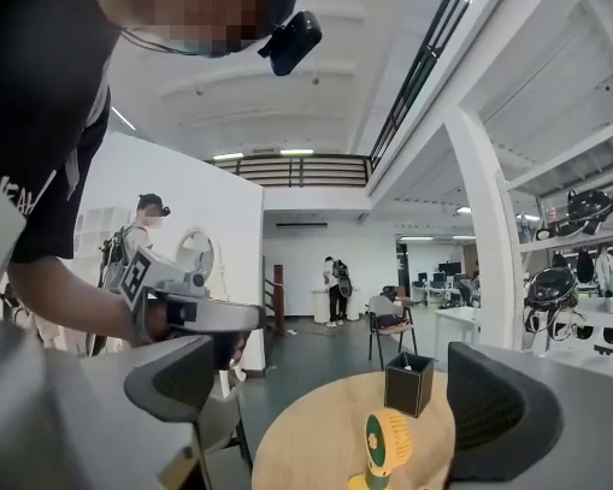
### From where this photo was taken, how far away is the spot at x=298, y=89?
4.21m

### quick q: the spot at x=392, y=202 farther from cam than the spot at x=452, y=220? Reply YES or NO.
NO

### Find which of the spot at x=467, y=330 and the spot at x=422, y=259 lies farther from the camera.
the spot at x=422, y=259

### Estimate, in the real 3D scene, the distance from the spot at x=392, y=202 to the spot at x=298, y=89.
3.99m

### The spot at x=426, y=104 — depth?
1.31m

